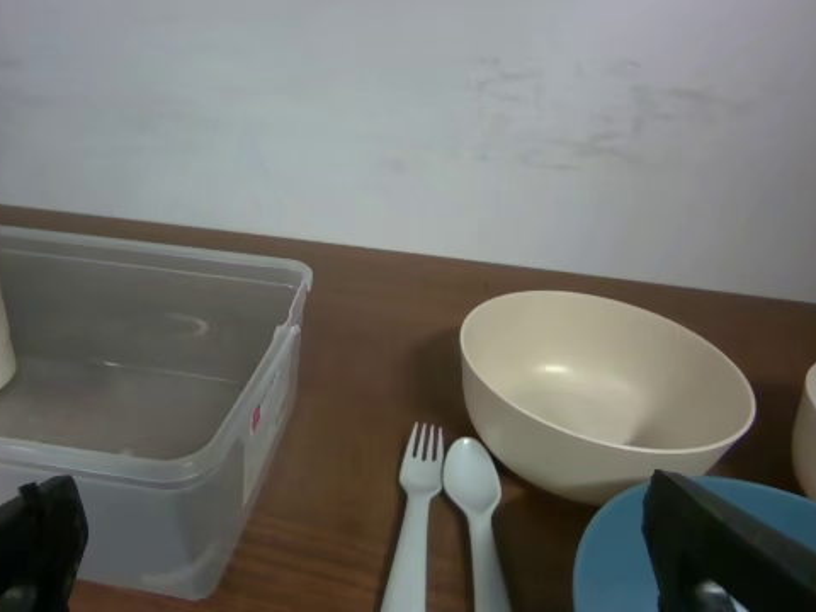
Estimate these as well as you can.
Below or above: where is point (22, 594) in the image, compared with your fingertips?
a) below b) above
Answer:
a
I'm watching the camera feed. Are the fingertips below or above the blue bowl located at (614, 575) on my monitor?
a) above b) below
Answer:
a
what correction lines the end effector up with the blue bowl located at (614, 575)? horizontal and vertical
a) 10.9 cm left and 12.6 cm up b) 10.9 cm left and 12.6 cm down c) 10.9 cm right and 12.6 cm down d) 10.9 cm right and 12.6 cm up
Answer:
c
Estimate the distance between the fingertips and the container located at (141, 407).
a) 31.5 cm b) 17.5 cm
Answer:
a
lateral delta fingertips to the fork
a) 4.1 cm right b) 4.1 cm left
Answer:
a
